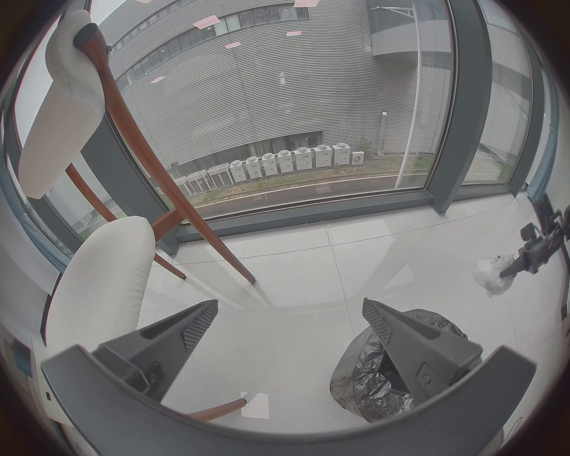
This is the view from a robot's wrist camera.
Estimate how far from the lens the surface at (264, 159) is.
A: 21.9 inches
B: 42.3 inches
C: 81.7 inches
A
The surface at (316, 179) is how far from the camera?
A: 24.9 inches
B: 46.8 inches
A
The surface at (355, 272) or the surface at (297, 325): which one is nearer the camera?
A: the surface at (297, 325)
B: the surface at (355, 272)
A
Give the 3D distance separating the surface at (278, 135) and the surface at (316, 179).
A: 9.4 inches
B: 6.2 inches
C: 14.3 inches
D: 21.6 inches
A
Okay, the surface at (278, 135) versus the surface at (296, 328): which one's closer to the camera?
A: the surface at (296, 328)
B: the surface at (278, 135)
A
